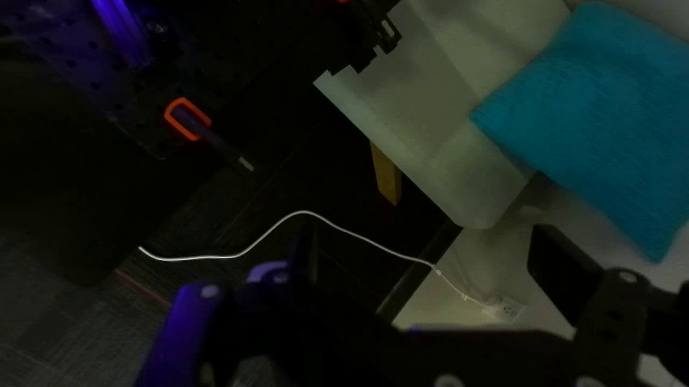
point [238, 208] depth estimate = 50.8 inches
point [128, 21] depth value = 13.9 inches
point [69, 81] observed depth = 14.7 inches
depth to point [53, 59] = 14.5 inches
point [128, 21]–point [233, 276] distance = 42.6 inches
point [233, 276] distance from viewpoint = 52.3 inches
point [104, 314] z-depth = 48.2 inches
